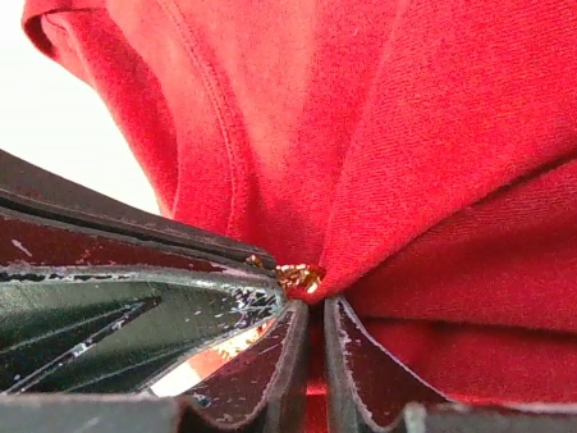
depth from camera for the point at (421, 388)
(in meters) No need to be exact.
0.08 meters
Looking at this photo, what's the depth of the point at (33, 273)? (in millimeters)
93 millimeters
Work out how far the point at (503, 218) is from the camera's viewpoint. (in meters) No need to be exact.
0.10 meters
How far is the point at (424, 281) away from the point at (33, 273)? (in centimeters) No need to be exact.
8 centimeters
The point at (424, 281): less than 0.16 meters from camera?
Yes
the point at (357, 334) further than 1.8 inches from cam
Yes
